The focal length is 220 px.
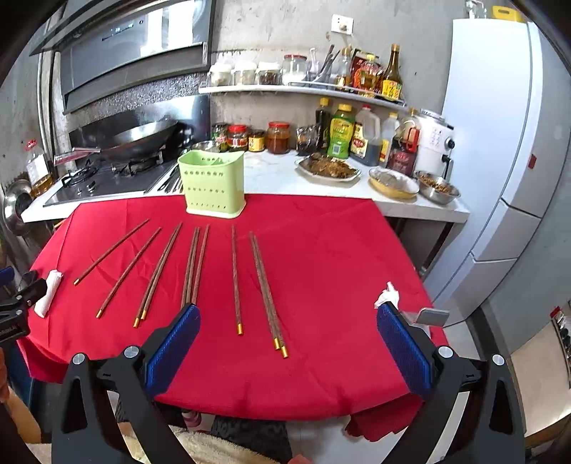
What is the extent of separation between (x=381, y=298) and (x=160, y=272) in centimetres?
38.7

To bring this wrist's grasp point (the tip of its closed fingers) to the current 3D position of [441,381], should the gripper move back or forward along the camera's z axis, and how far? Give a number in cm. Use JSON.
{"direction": "back", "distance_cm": 8.0}

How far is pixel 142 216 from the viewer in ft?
1.56

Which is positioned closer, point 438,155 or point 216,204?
point 216,204

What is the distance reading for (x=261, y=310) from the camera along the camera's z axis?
321 mm

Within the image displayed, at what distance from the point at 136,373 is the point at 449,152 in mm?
1066

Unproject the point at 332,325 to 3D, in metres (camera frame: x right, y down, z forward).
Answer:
(0.066, 0.122, 0.309)

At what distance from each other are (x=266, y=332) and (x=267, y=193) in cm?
40.2

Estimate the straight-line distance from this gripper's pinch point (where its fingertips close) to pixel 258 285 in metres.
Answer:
0.23

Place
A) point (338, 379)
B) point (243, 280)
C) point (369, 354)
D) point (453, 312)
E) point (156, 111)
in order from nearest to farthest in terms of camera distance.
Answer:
point (338, 379)
point (369, 354)
point (243, 280)
point (156, 111)
point (453, 312)

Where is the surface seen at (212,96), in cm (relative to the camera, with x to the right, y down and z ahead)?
(-31.8, -62.3, 73.2)

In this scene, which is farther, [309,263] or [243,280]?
[309,263]

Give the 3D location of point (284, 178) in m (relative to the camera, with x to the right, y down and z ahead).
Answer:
(-0.011, -0.208, 0.679)

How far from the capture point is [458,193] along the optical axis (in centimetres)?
63.6

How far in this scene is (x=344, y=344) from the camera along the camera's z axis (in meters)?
0.28

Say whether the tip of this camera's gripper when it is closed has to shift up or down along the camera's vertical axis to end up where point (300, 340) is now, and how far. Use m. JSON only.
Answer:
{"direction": "down", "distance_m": 0.099}

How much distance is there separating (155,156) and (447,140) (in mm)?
1177

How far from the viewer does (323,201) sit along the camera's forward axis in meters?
0.57

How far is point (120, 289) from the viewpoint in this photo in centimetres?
31.1

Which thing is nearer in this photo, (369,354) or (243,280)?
(369,354)

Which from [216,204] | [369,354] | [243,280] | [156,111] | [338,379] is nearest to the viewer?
[338,379]

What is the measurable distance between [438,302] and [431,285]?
0.10 metres

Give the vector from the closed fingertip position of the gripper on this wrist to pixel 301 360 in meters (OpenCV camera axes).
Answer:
(0.017, 0.119, 0.137)

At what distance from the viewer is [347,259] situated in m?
0.41

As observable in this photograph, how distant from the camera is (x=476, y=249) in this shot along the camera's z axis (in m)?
0.65

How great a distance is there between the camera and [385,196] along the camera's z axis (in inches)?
25.36

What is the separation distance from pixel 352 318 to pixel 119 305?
39.3 cm
